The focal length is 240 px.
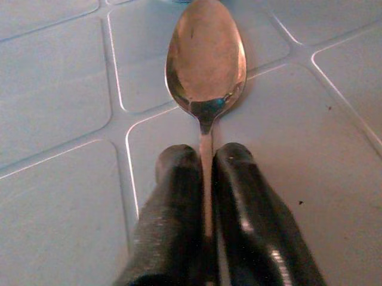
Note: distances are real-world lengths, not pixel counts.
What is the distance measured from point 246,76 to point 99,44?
0.093 meters

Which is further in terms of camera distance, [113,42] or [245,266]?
[113,42]

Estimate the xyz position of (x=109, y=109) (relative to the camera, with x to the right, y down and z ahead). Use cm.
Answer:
(-4.2, -1.5, 12.5)

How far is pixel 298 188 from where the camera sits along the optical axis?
0.326 ft

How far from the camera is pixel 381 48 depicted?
125 mm

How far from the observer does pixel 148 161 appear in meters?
0.109

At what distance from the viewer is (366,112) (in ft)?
0.360

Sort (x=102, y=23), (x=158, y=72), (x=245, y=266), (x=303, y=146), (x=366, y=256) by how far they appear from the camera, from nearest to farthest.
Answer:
(x=245, y=266), (x=366, y=256), (x=303, y=146), (x=158, y=72), (x=102, y=23)

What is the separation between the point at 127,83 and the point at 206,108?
4.7 cm

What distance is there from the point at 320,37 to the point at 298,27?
0.014m

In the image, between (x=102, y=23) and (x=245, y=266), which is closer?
(x=245, y=266)

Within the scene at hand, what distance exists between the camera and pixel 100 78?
13.6 centimetres

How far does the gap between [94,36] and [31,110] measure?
61 mm

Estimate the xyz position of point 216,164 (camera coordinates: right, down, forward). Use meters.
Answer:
(0.010, 0.010, 0.094)

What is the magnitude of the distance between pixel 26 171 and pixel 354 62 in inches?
6.77

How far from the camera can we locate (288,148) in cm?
10.7

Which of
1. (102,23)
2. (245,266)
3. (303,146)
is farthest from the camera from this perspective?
(102,23)

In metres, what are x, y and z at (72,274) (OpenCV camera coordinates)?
(-0.045, 0.051, 0.091)

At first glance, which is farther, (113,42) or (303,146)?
(113,42)

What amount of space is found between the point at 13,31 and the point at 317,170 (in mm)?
203

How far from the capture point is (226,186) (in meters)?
0.074

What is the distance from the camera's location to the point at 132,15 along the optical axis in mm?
156

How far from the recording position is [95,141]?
119 mm
